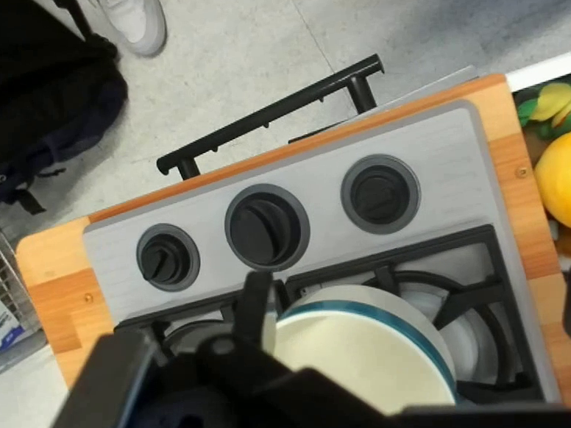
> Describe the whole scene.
A grey cooktop with black knobs and grates is set in a wooden surround, with a pale, teal-rimmed vessel resting on it. A dark, blurry gripper reaches in from the bottom, and a black bar handle sticks out from the front. Around it are a pale floor, a dark bag, part of a white shoe, and something round and yellow at the right edge.
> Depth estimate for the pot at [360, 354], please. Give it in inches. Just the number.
10.2
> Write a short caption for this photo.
Looking down on a small stovetop
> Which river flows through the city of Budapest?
The Danube
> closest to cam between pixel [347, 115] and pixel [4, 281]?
pixel [347, 115]
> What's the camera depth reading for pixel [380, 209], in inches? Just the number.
12.8
